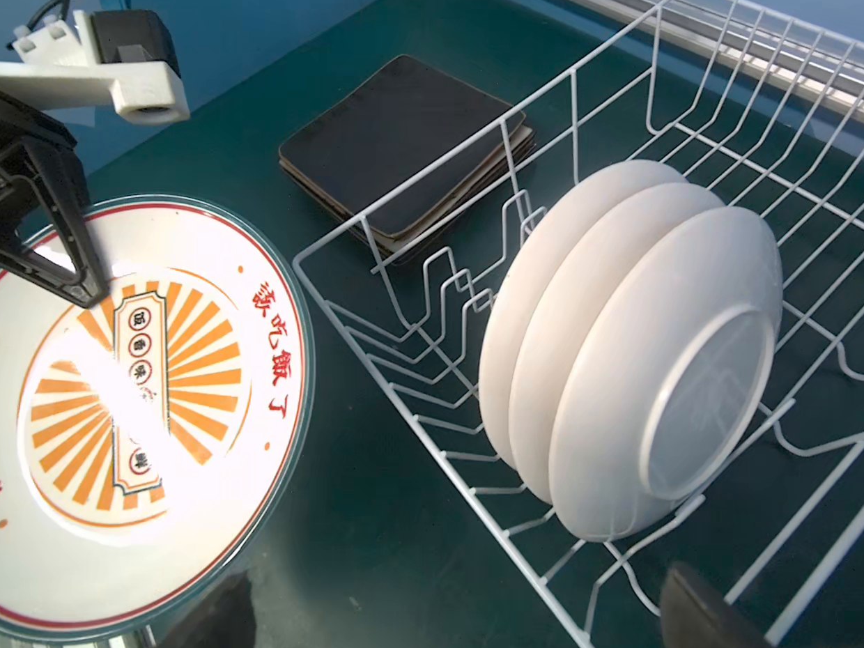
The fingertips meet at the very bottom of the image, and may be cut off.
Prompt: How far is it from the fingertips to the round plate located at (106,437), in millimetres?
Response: Roughly 226mm.

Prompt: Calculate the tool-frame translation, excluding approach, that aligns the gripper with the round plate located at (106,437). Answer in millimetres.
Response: 175mm to the left, 63mm down.

